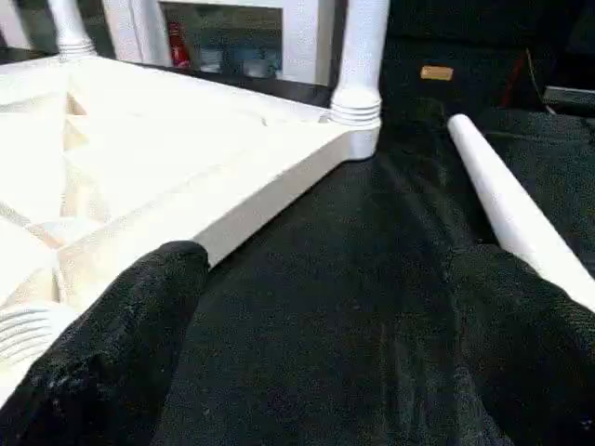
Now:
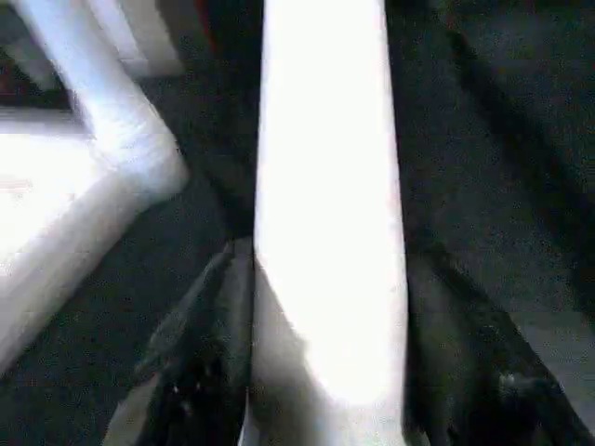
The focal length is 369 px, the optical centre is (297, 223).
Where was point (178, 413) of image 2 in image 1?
on the gripper
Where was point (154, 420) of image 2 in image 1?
on the gripper
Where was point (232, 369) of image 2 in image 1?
on the gripper
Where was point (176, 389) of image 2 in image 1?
on the gripper
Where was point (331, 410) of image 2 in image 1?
out of view
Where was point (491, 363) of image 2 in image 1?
on the gripper
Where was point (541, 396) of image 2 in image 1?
on the gripper
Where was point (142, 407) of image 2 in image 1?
on the gripper
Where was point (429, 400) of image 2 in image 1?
on the gripper
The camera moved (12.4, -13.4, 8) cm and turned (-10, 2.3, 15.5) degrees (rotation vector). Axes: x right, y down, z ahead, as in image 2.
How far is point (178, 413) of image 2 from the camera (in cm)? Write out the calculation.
Match in image 1: it moves with the camera, so can't triangulate
Depth ≈ 5.5 cm
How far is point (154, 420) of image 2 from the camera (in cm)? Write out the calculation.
Match in image 1: it moves with the camera, so can't triangulate
Depth ≈ 5.0 cm
